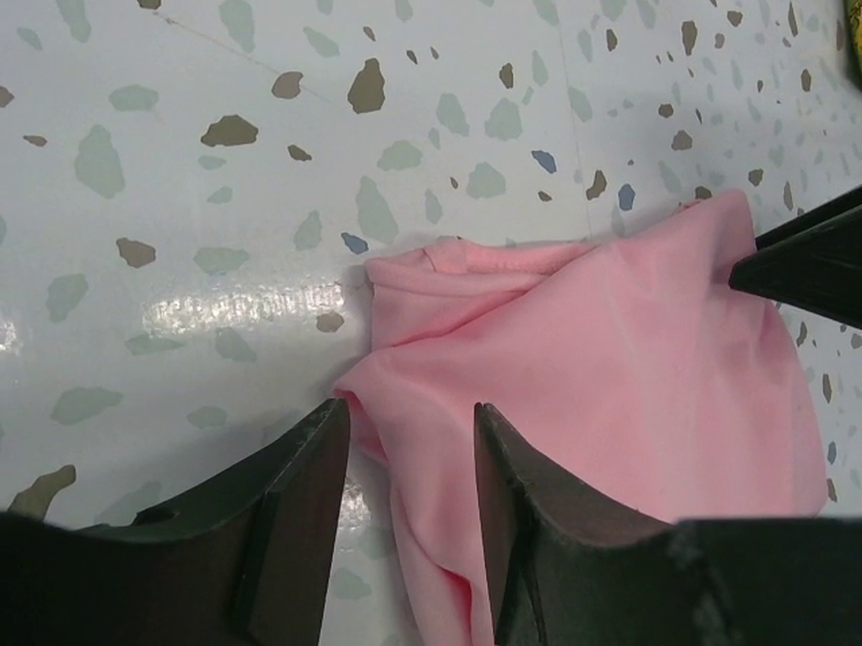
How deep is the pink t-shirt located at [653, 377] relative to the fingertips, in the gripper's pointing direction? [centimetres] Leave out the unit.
5.8
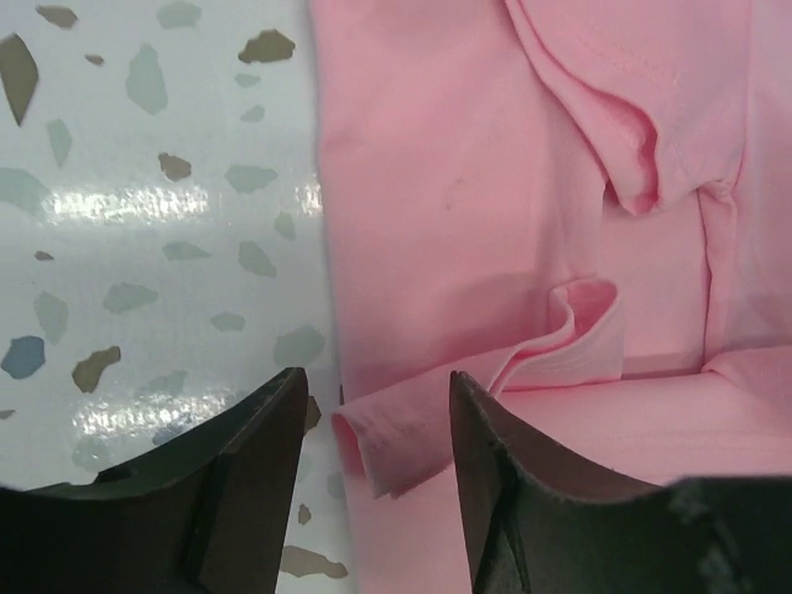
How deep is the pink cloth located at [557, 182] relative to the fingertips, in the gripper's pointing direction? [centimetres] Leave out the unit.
8.2
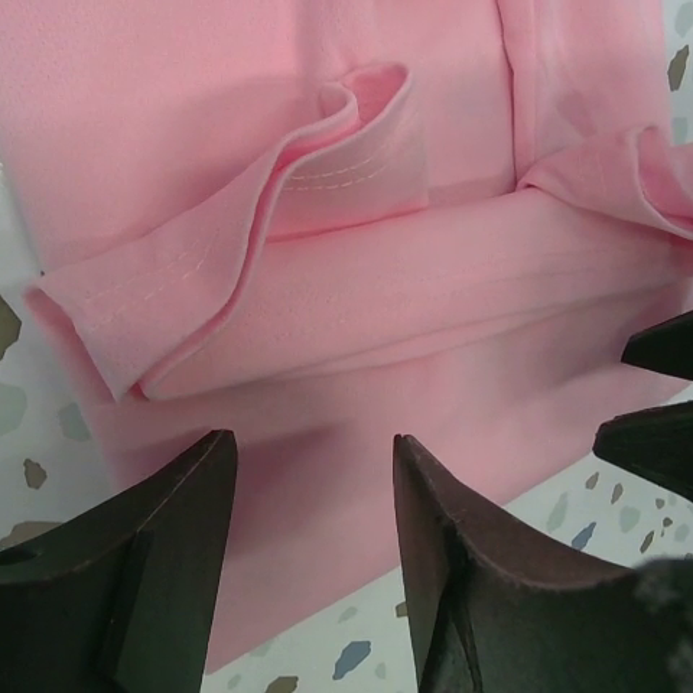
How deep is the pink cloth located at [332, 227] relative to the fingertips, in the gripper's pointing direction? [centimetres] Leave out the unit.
5.1
